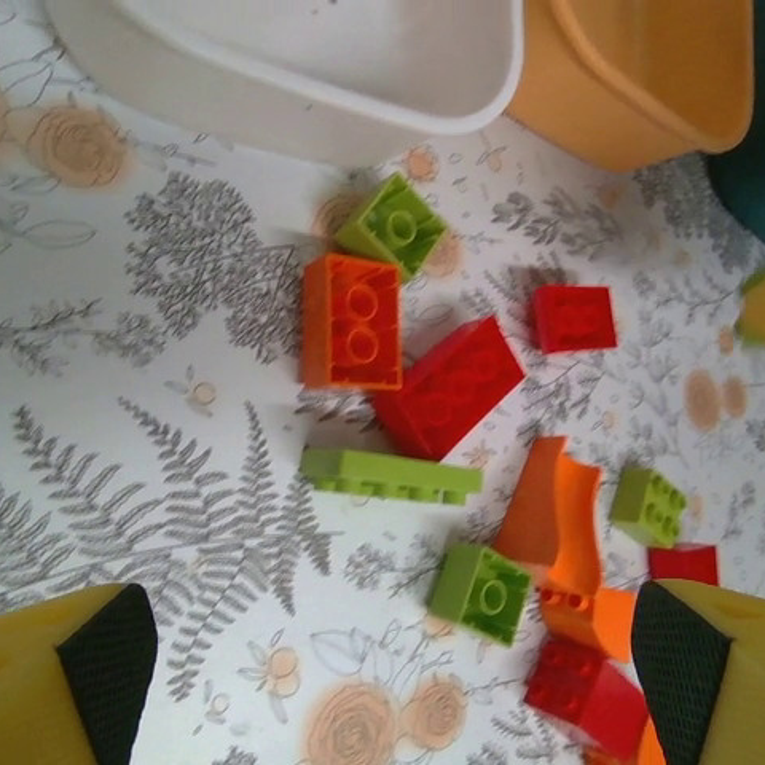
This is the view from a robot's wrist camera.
<question>In image coordinates, must the green lego located at (396, 230) move up or down to reach the square green brick located at (480, 590)?
1) up
2) down</question>
<answer>2</answer>
<question>In the robot's view, is the square green brick located at (480, 590) wider than 2cm?
1) No
2) Yes</question>
<answer>2</answer>
